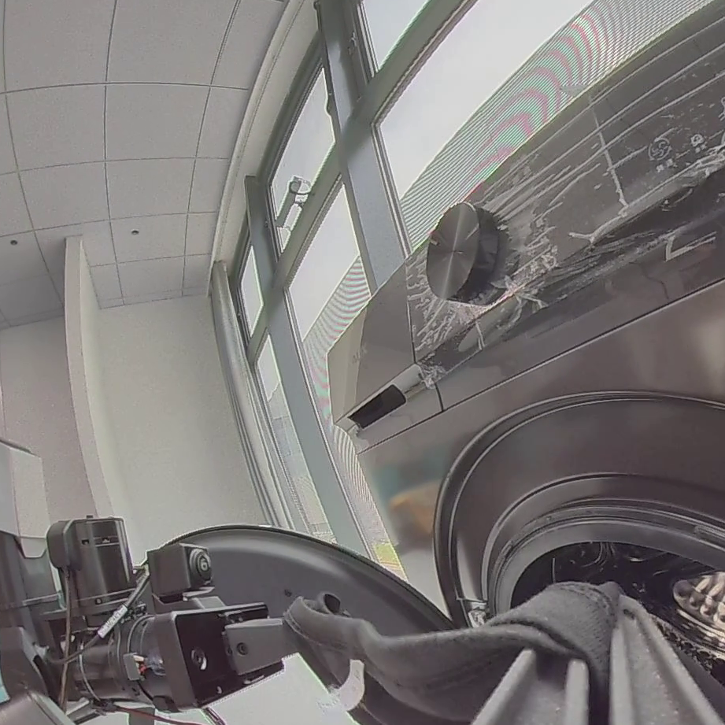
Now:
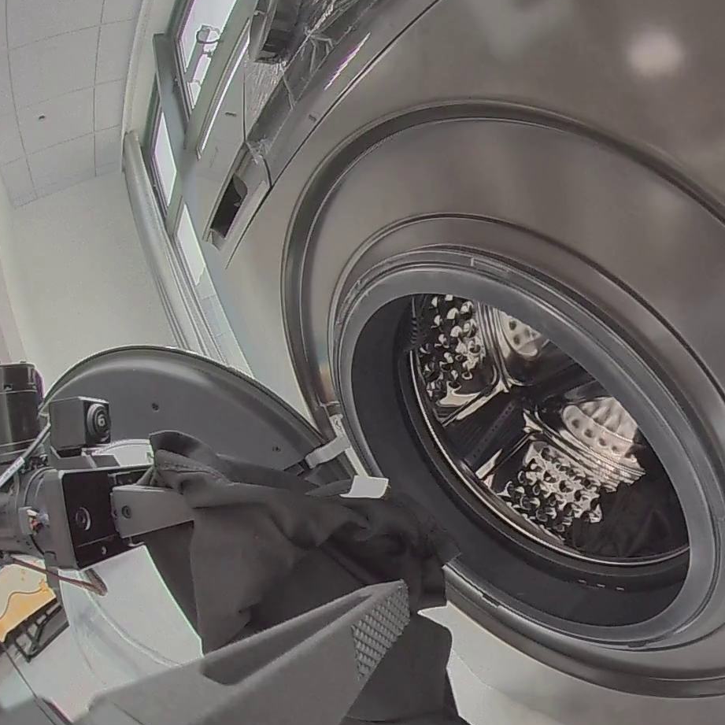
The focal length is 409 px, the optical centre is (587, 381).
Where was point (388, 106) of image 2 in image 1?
[611, 381]
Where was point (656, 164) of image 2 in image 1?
out of view
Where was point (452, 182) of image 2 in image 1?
[676, 457]
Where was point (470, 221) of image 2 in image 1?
[691, 491]
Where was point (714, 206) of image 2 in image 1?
out of view
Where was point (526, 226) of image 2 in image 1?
out of view
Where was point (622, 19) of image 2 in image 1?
out of view
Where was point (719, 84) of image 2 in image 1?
out of view
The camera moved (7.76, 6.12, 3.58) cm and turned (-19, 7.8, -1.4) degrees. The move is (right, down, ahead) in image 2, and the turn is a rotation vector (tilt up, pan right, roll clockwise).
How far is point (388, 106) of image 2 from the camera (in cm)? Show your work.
Match in image 1: (611, 381)
Lens distortion: too large to triangulate
Depth by eye: about 15.6 cm
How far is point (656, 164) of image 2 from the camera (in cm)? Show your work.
Match in image 1: out of view, so can't triangulate
Depth by eye: about 12.3 cm
